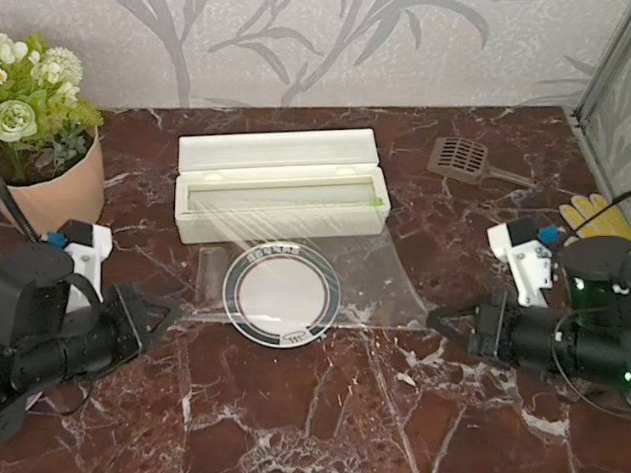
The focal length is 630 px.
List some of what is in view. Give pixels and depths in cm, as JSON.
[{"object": "brown slotted spatula", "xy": [449, 155], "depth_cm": 114.7}]
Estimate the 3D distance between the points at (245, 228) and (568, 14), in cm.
70.9
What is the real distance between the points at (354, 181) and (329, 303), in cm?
21.2
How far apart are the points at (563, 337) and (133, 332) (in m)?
0.37
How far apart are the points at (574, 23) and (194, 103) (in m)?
0.73
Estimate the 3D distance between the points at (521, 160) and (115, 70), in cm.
78.3
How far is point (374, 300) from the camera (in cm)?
97.1
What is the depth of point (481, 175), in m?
1.12
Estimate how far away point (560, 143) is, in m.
1.19
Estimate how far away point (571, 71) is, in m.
1.21
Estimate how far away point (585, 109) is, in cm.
124.9
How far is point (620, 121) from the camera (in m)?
1.18
